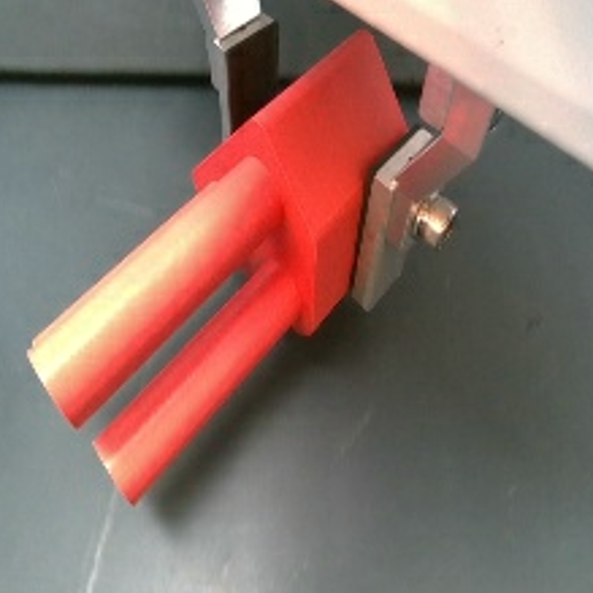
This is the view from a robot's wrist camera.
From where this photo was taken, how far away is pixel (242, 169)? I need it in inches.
Its depth is about 4.6 inches.

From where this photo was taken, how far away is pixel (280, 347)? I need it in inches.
Its depth is about 5.9 inches.

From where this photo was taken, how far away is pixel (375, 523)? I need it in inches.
Its depth is about 4.8 inches.

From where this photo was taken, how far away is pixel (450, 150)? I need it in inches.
Its depth is about 4.7 inches.

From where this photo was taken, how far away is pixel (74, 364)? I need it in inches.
Its depth is about 3.8 inches.

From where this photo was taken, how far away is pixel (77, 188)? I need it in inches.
Its depth is about 7.6 inches.

